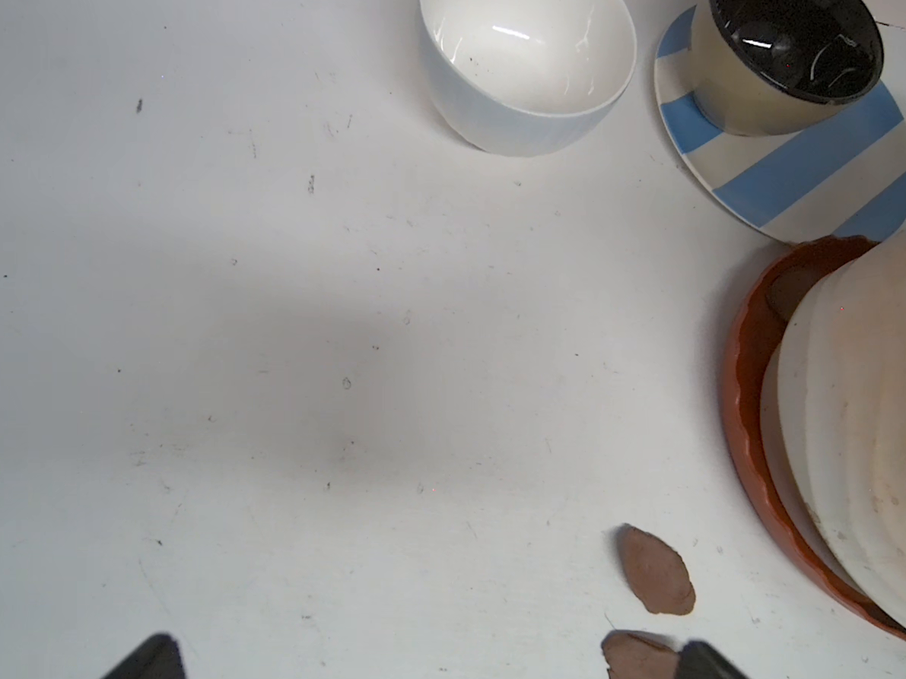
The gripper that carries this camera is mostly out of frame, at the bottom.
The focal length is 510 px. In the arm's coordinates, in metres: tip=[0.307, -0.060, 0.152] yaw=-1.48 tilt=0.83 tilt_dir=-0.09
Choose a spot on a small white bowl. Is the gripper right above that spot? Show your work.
Small white bowl: pixel (526, 17)
Going straight down, the gripper lands at: (372, 604)
Gap right in the picture ≈ 0.079 m
Gap up in the picture ≈ 0.300 m
Picture right, in the arm's axes = (cos(yaw), sin(yaw)) = (cos(-1.48), sin(-1.48)) = (0.091, -0.996)
Picture up, in the arm's axes = (-sin(yaw), cos(yaw)) = (0.996, 0.091)
Move = gap right × picture right + gap up × picture up = 0.079 × (0.091, -0.996) + 0.300 × (0.996, 0.091) = (0.306, -0.051) m
Goal = tip + move = (0.307, -0.060) + (0.306, -0.051) = (0.613, -0.111) m
Length of the move = √(0.306² + (-0.051)²) = 0.310 m
Lined up (within 0.02 m)? 0.310 ≥ 0.02, so no
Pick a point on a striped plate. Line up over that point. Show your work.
Striped plate: pixel (830, 179)
Going straight down, the gripper lands at: (372, 604)
Gap right in the picture ≈ 0.307 m
Gap up in the picture ≈ 0.247 m
Picture right, in the arm's axes = (cos(yaw), sin(yaw)) = (cos(-1.48), sin(-1.48)) = (0.091, -0.996)
Picture up, in the arm's axes = (-sin(yaw), cos(yaw)) = (0.996, 0.091)
Move = gap right × picture right + gap up × picture up = 0.307 × (0.091, -0.996) + 0.247 × (0.996, 0.091) = (0.274, -0.283) m
Goal = tip + move = (0.307, -0.060) + (0.274, -0.283) = (0.581, -0.343) m
Length of the move = √(0.274² + (-0.283)²) = 0.394 m
Already lined up (within 0.02 m)? 0.394 ≥ 0.02, so no
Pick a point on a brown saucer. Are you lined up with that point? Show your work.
Brown saucer: pixel (758, 328)
Going straight down, the gripper lands at: (372, 604)
Gap right in the picture ≈ 0.219 m
Gap up in the picture ≈ 0.135 m
Picture right, in the arm's axes = (cos(yaw), sin(yaw)) = (cos(-1.48), sin(-1.48)) = (0.091, -0.996)
Picture up, in the arm's axes = (-sin(yaw), cos(yaw)) = (0.996, 0.091)
Move = gap right × picture right + gap up × picture up = 0.219 × (0.091, -0.996) + 0.135 × (0.996, 0.091) = (0.154, -0.206) m
Goal = tip + move = (0.307, -0.060) + (0.154, -0.206) = (0.461, -0.266) m
Length of the move = √(0.154² + (-0.206)²) = 0.257 m
Lined up (within 0.02 m)? 0.257 ≥ 0.02, so no
